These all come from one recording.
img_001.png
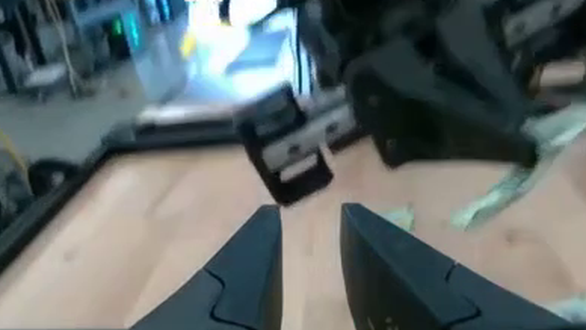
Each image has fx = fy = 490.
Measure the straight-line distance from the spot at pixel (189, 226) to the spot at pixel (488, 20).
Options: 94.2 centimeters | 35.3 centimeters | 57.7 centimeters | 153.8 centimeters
35.3 centimeters
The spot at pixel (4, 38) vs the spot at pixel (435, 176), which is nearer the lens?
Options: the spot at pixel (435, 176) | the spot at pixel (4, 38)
the spot at pixel (435, 176)
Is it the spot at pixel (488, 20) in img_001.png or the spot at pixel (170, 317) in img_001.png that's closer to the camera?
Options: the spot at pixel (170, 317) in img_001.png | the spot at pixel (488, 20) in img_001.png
the spot at pixel (170, 317) in img_001.png
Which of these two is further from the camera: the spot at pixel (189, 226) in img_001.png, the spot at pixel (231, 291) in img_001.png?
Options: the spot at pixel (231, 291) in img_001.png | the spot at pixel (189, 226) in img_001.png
the spot at pixel (189, 226) in img_001.png
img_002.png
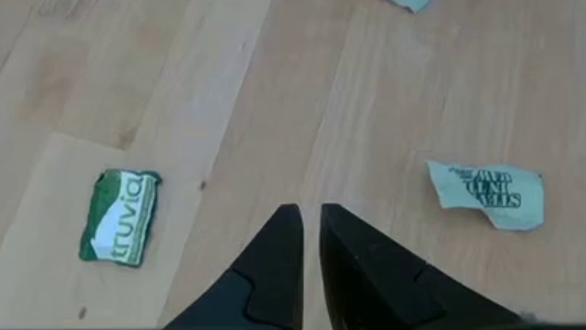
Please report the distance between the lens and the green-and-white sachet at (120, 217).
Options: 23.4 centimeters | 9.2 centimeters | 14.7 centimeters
23.4 centimeters
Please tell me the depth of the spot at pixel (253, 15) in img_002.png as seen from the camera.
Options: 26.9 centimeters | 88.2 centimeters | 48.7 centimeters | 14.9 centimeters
26.9 centimeters
